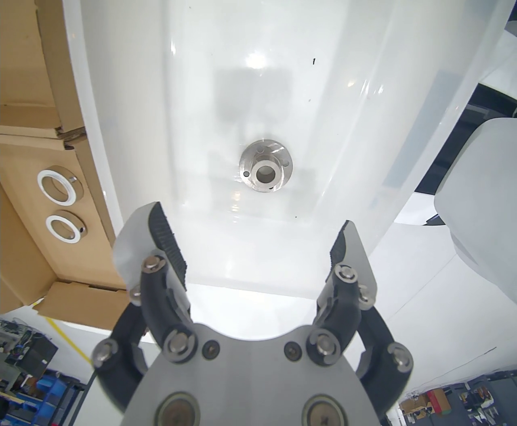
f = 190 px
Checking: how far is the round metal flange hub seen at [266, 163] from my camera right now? Approximately 18.2cm
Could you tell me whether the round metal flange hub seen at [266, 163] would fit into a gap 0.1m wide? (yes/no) Yes
